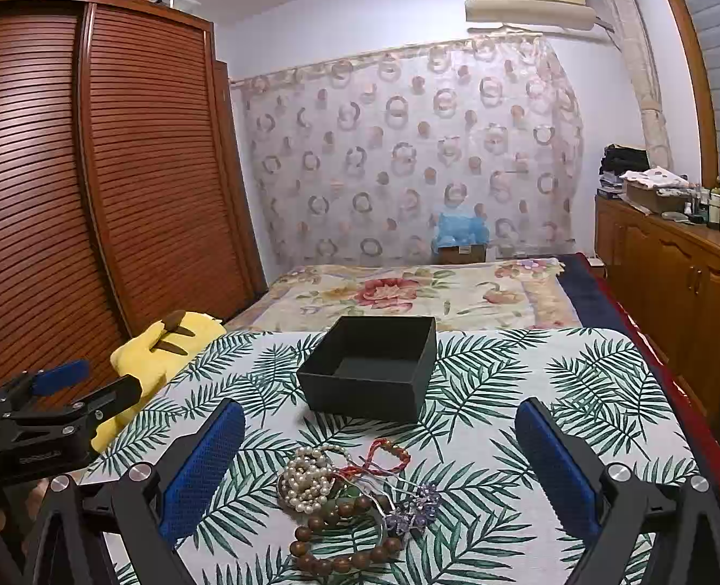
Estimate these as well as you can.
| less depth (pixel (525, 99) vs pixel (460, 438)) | pixel (460, 438) |
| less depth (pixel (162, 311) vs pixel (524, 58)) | pixel (162, 311) |
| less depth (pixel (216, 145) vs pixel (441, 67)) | pixel (216, 145) |
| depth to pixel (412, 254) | 2.3 m |
